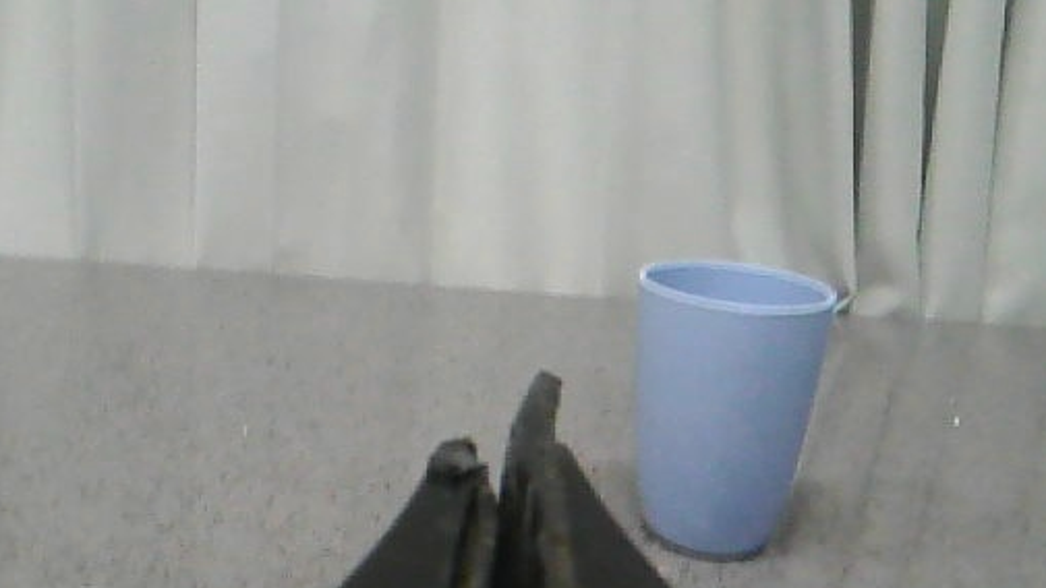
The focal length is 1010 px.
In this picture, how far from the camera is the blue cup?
Close to 378 mm.
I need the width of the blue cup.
It's about 68 mm across.
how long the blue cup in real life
close to 126 mm
